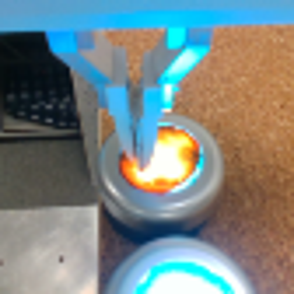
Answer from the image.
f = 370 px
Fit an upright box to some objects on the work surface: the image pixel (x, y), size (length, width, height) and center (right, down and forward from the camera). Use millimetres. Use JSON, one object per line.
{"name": "round grey button device", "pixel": [194, 197], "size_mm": [64, 58, 41], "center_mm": [7, 21, 200]}

